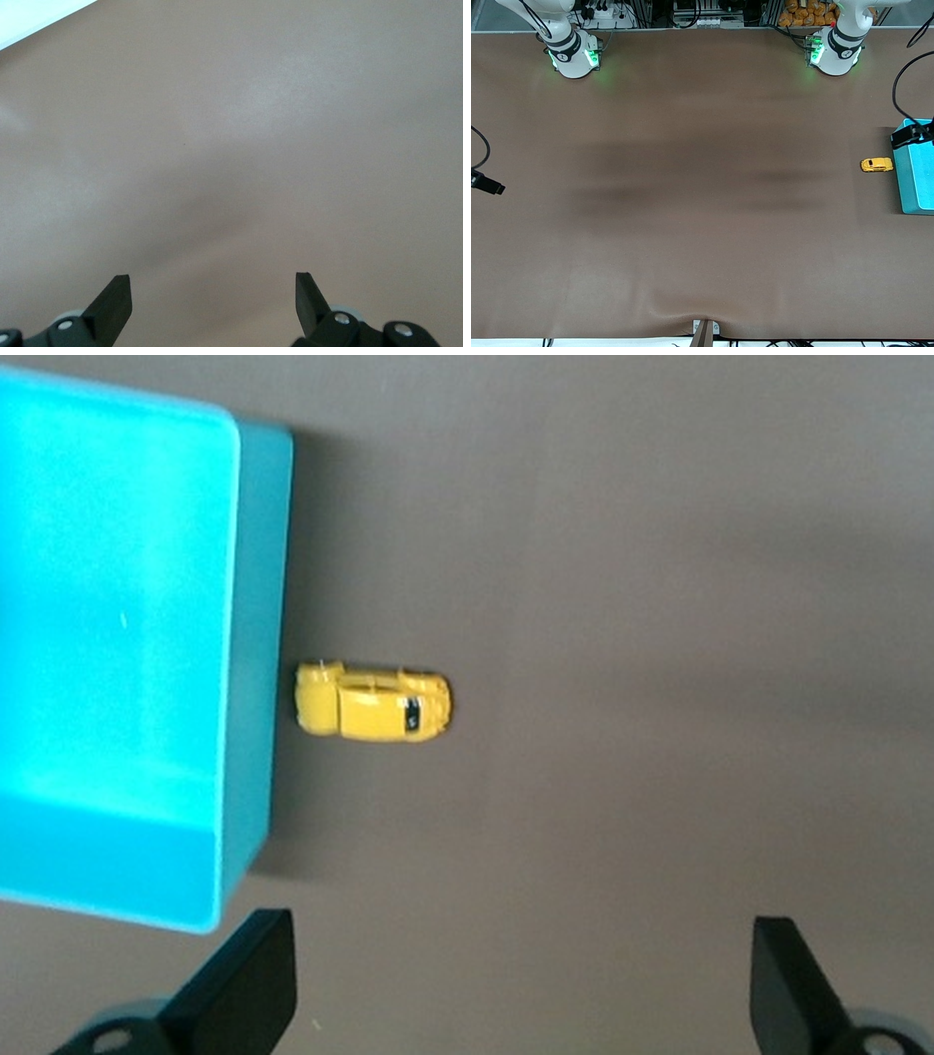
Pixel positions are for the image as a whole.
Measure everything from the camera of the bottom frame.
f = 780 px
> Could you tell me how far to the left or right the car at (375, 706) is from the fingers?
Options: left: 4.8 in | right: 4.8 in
left: 4.8 in
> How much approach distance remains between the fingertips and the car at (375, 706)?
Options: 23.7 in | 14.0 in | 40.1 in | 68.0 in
14.0 in
